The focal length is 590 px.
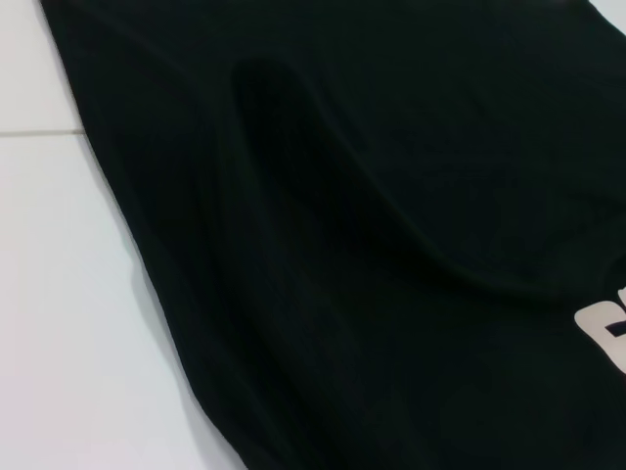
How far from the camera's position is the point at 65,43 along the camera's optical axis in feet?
1.096

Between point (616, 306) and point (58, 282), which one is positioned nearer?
point (58, 282)

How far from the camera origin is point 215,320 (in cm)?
23.5

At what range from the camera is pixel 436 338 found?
0.259 metres

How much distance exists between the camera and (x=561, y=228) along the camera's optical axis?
0.337 meters

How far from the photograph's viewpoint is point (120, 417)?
200 millimetres

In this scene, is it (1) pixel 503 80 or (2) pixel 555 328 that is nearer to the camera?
(2) pixel 555 328

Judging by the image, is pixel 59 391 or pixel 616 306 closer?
pixel 59 391

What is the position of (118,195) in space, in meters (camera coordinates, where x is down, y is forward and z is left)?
(-0.019, 0.268, 0.084)

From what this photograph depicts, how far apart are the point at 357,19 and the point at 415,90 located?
0.086 metres

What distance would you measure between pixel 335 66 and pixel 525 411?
249 mm

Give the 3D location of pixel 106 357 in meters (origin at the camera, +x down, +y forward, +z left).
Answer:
(0.043, 0.213, 0.071)

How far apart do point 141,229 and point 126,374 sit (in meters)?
0.071

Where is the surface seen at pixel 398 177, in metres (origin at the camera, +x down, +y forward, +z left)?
(-0.033, 0.329, -0.051)

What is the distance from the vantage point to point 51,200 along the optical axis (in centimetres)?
25.8

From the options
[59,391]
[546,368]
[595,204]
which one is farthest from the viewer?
[595,204]

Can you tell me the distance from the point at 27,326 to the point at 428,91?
29.4cm

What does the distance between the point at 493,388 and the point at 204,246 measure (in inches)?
5.31

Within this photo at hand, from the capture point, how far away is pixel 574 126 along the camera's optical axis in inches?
16.68

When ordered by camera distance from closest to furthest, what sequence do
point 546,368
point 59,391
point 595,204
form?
point 59,391 → point 546,368 → point 595,204

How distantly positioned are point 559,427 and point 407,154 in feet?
0.555

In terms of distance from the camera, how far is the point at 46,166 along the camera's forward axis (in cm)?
27.0

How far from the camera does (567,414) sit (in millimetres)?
247
